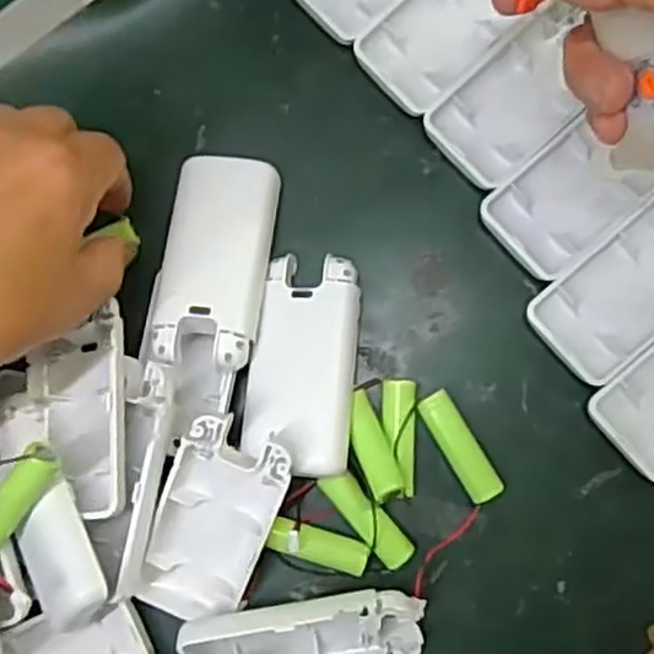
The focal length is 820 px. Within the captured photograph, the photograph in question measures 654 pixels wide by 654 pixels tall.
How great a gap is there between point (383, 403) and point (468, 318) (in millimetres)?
53

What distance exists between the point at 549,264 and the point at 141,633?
0.232 m

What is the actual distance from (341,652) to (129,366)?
152 millimetres

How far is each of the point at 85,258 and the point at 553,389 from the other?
0.200m

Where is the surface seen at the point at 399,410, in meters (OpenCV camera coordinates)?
(0.030, 0.036, 0.348)

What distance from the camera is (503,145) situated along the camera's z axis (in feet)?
1.193

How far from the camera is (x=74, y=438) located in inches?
13.58

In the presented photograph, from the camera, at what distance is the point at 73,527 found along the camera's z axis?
1.017 feet

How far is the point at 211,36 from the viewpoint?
15.09 inches

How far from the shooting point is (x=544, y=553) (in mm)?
350

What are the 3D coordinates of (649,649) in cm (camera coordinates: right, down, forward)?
(13.4, 13.5, 34.4)

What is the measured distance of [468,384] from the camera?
0.356m

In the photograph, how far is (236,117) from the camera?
1.238 ft

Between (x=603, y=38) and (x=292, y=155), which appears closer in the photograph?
(x=603, y=38)

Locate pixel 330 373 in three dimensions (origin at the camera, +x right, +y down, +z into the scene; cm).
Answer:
(0.1, 2.0, 34.0)

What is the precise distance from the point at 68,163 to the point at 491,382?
19.3cm

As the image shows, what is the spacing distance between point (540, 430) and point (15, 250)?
22.3cm

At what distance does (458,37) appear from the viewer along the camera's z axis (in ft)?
1.236

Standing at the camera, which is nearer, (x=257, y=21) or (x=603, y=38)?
(x=603, y=38)

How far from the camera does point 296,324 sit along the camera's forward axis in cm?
34.5
